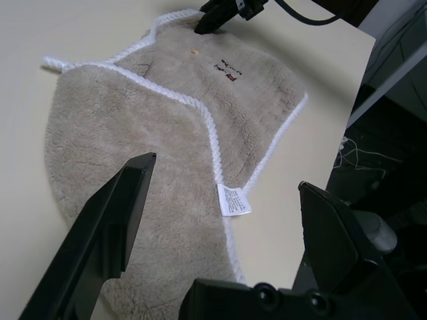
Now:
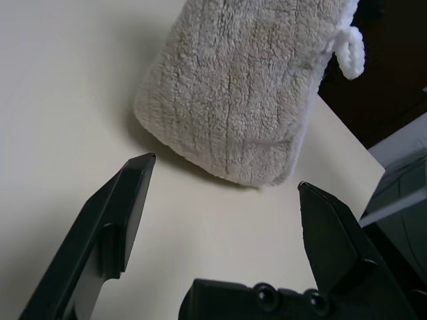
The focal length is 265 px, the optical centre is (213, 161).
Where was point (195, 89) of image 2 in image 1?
moved
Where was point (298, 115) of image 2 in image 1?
moved
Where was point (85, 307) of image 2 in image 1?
on the gripper
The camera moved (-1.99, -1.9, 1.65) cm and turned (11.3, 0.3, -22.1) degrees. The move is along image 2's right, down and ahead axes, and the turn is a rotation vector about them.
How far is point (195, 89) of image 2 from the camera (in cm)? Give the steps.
In image 1: it moved, so can't triangulate
Estimated depth ≈ 20.1 cm
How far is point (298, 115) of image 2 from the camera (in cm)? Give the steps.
In image 1: it moved, so can't triangulate
Estimated depth ≈ 21.1 cm
